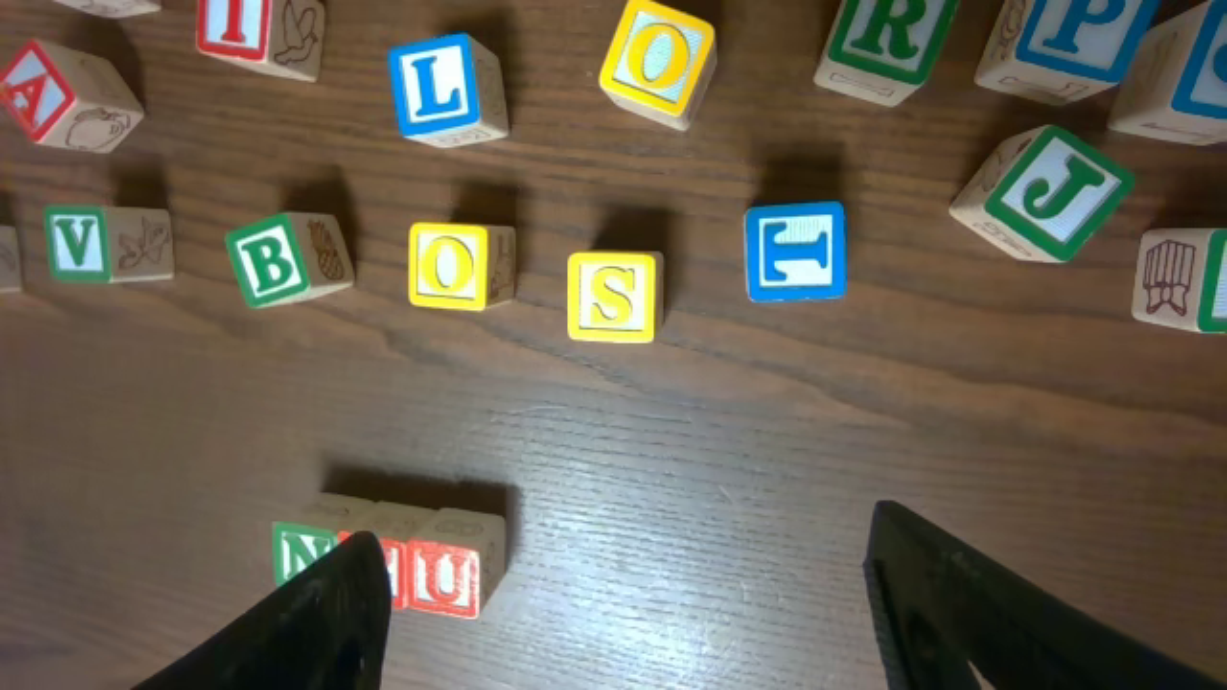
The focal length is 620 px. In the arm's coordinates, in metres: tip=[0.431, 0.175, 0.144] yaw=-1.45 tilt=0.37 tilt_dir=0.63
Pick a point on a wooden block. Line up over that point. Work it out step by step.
Wooden block: pixel (66, 94)
Where the gripper would land: (682, 390)
Gap right in the picture ≈ -0.236 m
Gap up in the picture ≈ 0.114 m
Picture right, in the arm's axes = (cos(yaw), sin(yaw)) = (cos(-1.45), sin(-1.45)) = (0.121, -0.993)
Picture up, in the arm's axes = (-sin(yaw), cos(yaw)) = (0.993, 0.121)
Move = gap right × picture right + gap up × picture up = -0.236 × (0.121, -0.993) + 0.114 × (0.993, 0.121) = (0.085, 0.248) m
Target = tip + move = (0.431, 0.175) + (0.085, 0.248) = (0.516, 0.423) m
Distance to move = √(0.085² + 0.248²) = 0.262 m
Lined up before moving (within 0.02 m)? 0.262 ≥ 0.02, so no
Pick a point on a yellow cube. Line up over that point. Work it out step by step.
Yellow cube: pixel (616, 286)
Where the gripper would land: (682, 390)
Gap right in the picture ≈ -0.020 m
Gap up in the picture ≈ 0.041 m
Picture right, in the arm's axes = (cos(yaw), sin(yaw)) = (cos(-1.45), sin(-1.45)) = (0.121, -0.993)
Picture up, in the arm's axes = (-sin(yaw), cos(yaw)) = (0.993, 0.121)
Move = gap right × picture right + gap up × picture up = -0.020 × (0.121, -0.993) + 0.041 × (0.993, 0.121) = (0.038, 0.025) m
Target = tip + move = (0.431, 0.175) + (0.038, 0.025) = (0.469, 0.200) m
Distance to move = √(0.038² + 0.025²) = 0.045 m
Lined up before moving (within 0.02 m)? 0.045 ≥ 0.02, so no
